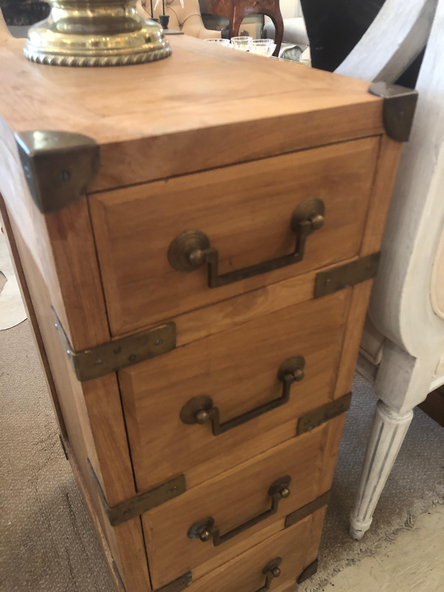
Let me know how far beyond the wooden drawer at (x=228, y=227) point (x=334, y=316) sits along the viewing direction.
14.5 cm

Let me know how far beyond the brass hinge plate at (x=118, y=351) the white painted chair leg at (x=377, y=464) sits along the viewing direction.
39.1 cm

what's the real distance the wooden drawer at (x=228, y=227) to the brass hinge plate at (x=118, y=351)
13.9 cm

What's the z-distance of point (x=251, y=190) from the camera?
55.2 cm

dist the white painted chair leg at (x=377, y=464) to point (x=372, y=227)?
43.1 cm

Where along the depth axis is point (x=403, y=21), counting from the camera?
67.4 cm

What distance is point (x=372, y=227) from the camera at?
65.6 cm

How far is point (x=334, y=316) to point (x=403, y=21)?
30.9 cm

